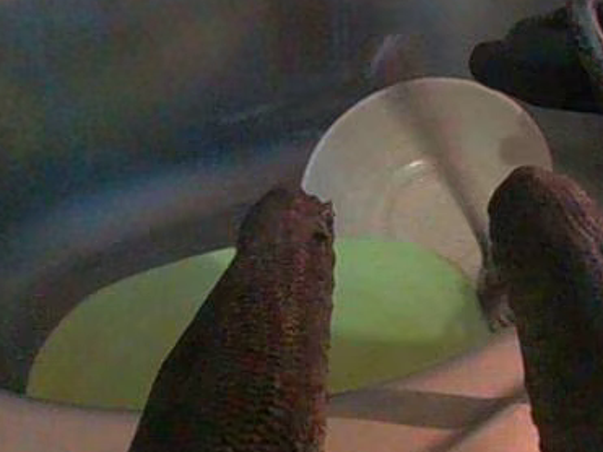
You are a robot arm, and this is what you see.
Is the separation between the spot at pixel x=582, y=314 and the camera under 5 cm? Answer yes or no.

No

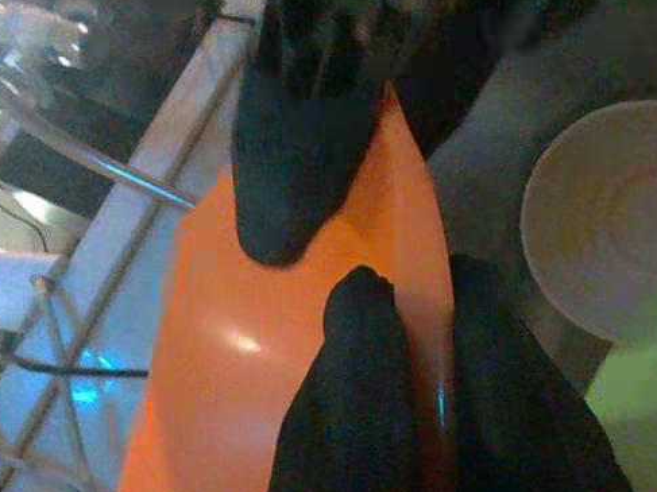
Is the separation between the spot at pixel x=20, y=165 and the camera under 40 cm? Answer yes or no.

No

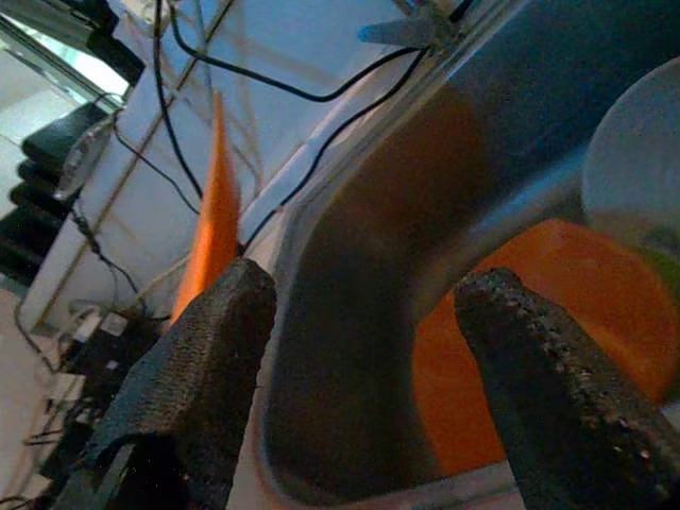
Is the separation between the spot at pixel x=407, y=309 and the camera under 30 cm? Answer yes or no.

No

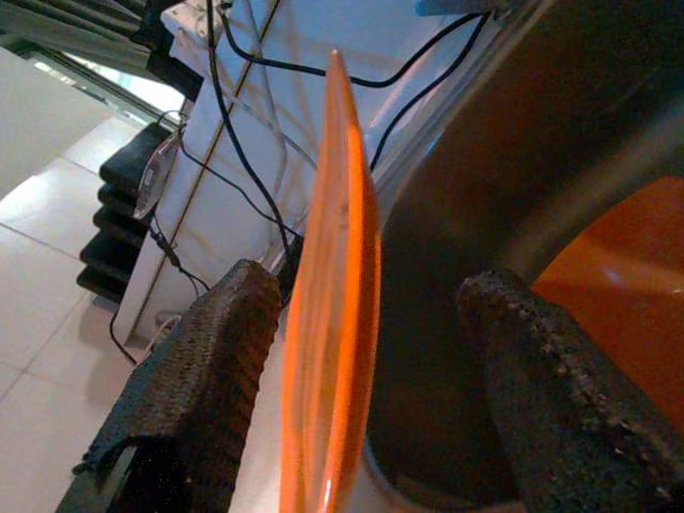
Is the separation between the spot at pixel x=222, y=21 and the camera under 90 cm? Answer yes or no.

Yes

